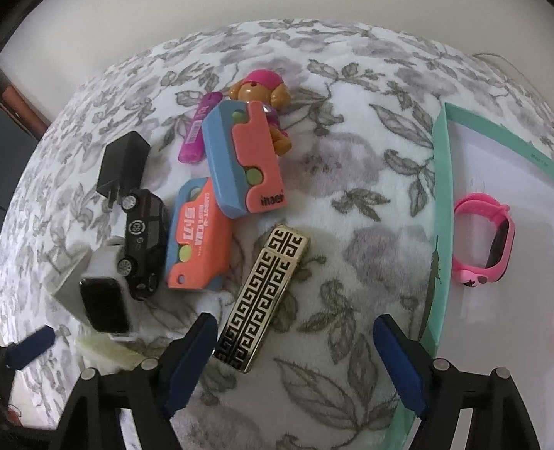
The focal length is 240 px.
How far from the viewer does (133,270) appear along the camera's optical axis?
0.385 ft

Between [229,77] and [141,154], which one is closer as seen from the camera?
[141,154]

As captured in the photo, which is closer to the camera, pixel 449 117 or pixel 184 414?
pixel 184 414

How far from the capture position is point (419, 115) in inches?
6.30

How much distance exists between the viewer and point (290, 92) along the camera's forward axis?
7.50 inches

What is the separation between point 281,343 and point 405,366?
6.9cm

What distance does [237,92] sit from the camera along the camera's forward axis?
16.4cm

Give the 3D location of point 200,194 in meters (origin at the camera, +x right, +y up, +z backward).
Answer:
(-0.047, 0.019, -0.139)

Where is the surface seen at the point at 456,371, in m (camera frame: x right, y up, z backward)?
(0.063, -0.050, -0.054)

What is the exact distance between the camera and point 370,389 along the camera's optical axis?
0.098 meters

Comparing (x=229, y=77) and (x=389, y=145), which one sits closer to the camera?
(x=389, y=145)

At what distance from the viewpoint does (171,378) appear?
6.3cm

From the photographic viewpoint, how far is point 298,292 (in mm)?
126

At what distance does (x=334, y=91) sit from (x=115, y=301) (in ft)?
0.732

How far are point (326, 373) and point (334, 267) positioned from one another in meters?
0.059

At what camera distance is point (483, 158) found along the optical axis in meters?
0.132

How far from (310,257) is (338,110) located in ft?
0.403
